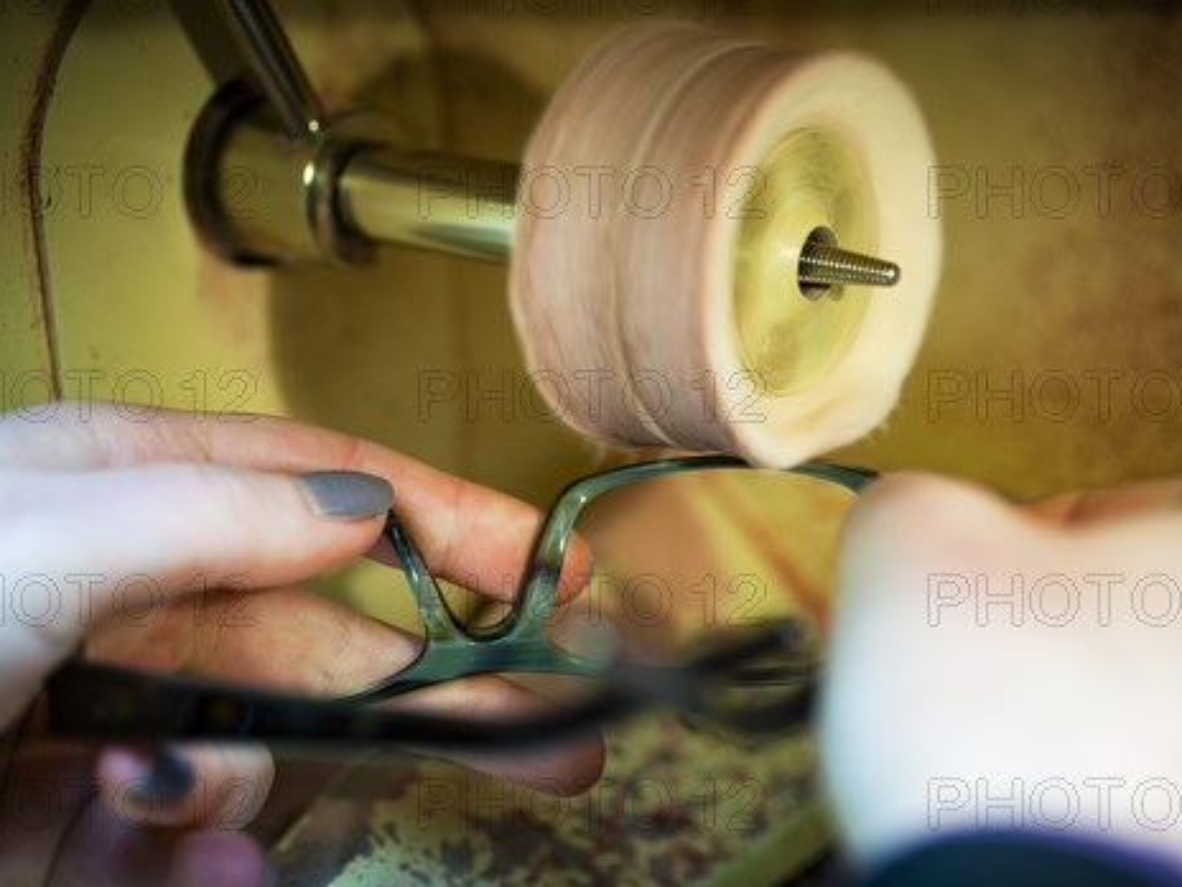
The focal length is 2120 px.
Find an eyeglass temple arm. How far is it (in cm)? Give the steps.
Position in the image: (345, 720)
Opposite edges: (47, 712), (803, 697)
Size in the image = √((803 - 47)² + (712 - 697)²) = 756 px
Real size ≈ 11.0 cm
Depth = focal length × real size / size in the image = 2120 × 11.0 / 756 = 30.8 cm
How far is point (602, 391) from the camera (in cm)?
40.5
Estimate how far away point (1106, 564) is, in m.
0.306
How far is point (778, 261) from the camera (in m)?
0.396
